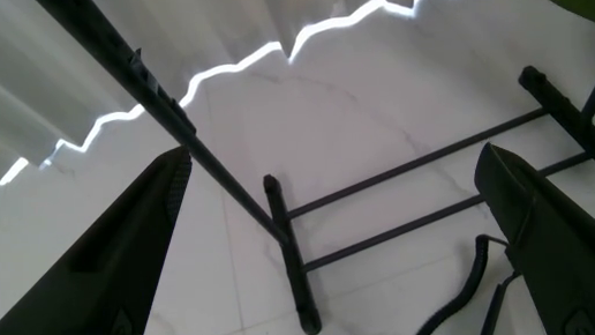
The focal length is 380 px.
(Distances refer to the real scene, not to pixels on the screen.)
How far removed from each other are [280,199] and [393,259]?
31.4 cm

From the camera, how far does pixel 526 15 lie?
3.444ft

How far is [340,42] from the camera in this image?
1200 mm

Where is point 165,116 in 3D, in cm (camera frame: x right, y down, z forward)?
(-16.9, -6.6, 48.3)

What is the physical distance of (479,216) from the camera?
80.4 cm

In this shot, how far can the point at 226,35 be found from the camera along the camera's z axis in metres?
1.181

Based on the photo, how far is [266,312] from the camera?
834 millimetres

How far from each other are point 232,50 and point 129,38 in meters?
0.308

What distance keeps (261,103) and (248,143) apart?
15.0cm

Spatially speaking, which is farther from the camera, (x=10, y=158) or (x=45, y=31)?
(x=10, y=158)

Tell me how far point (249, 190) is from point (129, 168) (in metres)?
0.437

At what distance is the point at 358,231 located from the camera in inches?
34.20

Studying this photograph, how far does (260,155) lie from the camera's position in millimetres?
1074

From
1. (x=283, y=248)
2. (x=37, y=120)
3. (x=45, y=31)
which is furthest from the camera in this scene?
(x=37, y=120)

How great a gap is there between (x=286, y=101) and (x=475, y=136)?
543mm

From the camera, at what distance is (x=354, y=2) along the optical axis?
118.9cm

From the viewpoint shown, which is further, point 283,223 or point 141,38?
point 141,38

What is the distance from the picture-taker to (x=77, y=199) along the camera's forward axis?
3.898 ft

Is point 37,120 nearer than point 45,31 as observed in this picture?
No

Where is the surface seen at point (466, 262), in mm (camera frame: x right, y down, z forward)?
(350, 197, 766)

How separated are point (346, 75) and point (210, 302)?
73.2 cm

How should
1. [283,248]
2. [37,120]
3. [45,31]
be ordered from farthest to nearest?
[37,120] > [45,31] > [283,248]

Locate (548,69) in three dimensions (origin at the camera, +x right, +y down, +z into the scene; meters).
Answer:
(0.644, -0.250, 0.941)
